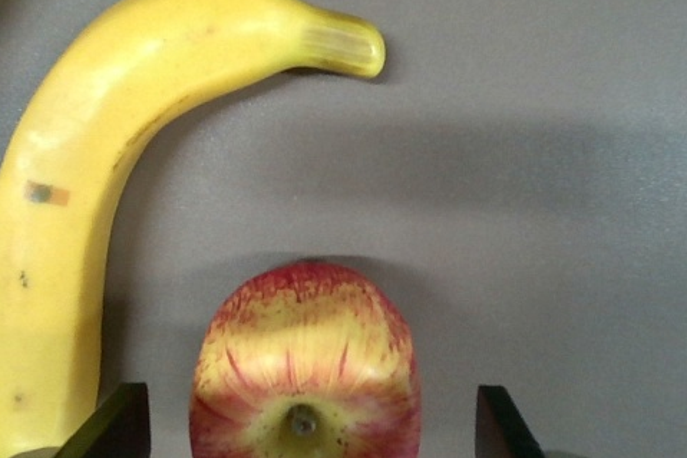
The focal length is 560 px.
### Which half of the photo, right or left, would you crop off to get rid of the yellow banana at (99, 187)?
Left.

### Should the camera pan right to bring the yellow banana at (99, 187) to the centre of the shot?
No.

